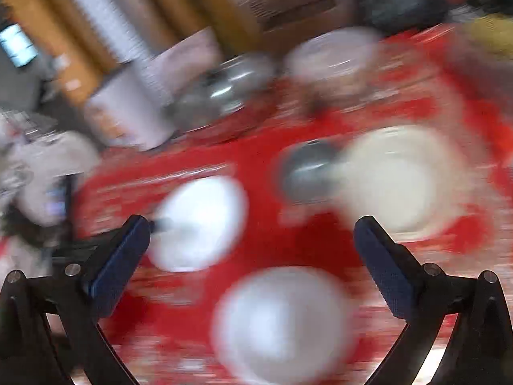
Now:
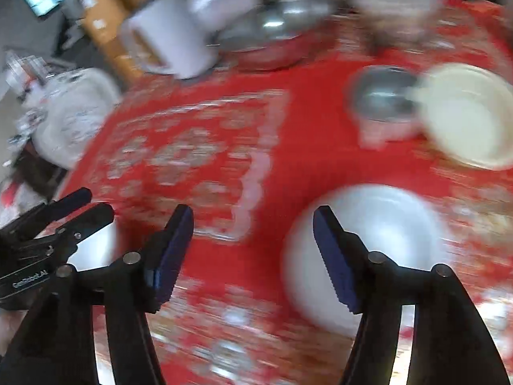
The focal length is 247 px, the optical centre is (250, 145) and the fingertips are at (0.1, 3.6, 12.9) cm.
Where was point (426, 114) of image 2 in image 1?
[346, 188]
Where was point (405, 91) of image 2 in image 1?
[325, 168]
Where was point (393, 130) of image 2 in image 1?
[315, 208]
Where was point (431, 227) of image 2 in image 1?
[332, 306]
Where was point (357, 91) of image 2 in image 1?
[282, 171]
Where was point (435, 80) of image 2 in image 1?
[357, 152]
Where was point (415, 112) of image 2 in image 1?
[334, 189]
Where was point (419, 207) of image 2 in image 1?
[322, 289]
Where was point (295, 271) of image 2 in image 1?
[230, 333]
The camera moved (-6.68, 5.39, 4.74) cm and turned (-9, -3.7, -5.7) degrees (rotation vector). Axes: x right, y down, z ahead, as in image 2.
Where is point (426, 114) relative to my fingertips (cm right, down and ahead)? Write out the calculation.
Match in image 1: (346, 188)
Lens distortion: too large to triangulate
Depth by eye: about 20.4 cm
Right of the camera: about 18.0 cm
Down from the camera: about -3.1 cm
Offset = (right, down, depth) - fingertips = (18.0, -3.1, 20.4) - (0.1, 3.6, 12.9) = (17.9, -6.7, 7.5) cm
Between the fingers? no
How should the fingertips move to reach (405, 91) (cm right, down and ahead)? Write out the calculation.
Match in image 1: (325, 168)
Lens distortion: too large to triangulate
Depth by eye: about 27.2 cm
Right of the camera: about 20.3 cm
Down from the camera: about -7.0 cm
Offset = (right, down, depth) - fingertips = (20.3, -7.0, 27.2) - (0.1, 3.6, 12.9) = (20.2, -10.6, 14.3) cm
Between the fingers? no
